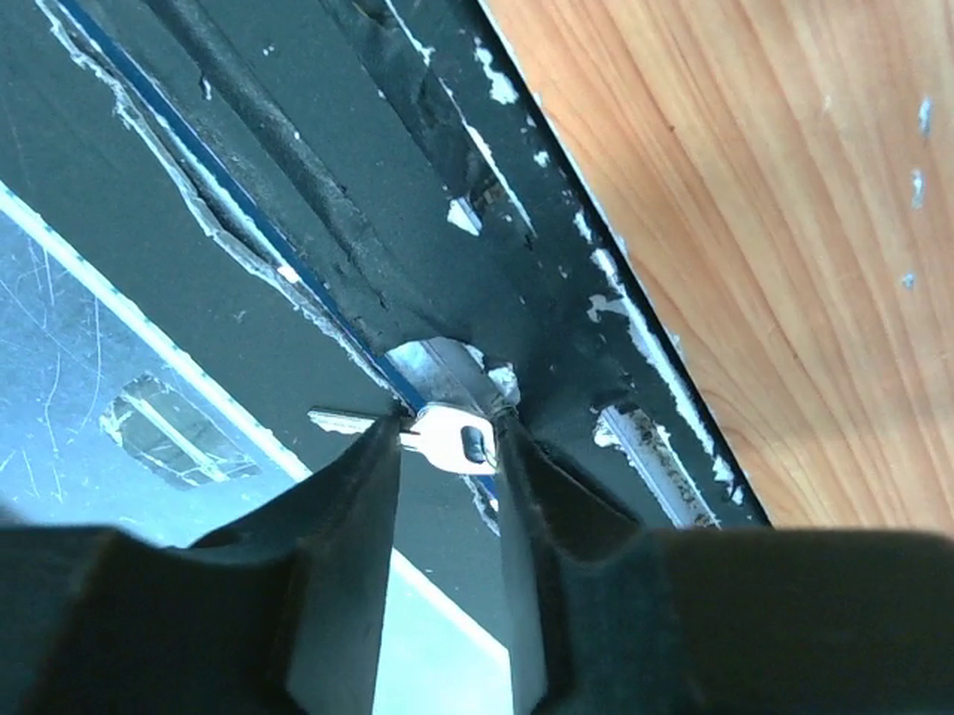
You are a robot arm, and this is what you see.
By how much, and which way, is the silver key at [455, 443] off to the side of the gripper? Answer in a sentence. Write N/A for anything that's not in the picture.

Measured sideways from the fingers, the position of the silver key at [455, 443] is 0.2 cm right.

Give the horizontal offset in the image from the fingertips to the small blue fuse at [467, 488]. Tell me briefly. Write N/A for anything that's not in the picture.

N/A

